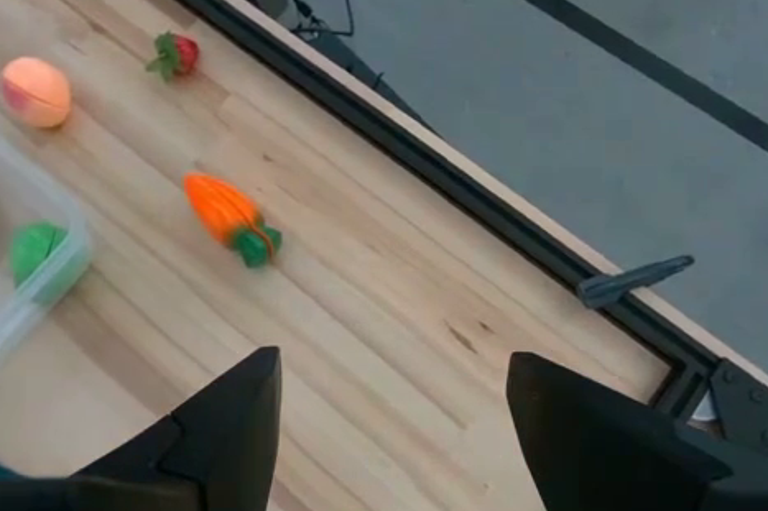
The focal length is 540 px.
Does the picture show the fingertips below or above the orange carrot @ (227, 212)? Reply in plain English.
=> In the picture, the fingertips are below the orange carrot @ (227, 212).
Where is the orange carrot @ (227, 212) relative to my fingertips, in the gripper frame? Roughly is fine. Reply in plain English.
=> The TCP reaches the orange carrot @ (227, 212) after a tool-frame translation of 9 cm to the left, 4 cm down and 29 cm forward.
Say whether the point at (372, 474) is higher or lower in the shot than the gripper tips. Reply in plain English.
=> In the shot, the point at (372, 474) appears lower than the gripper tips.
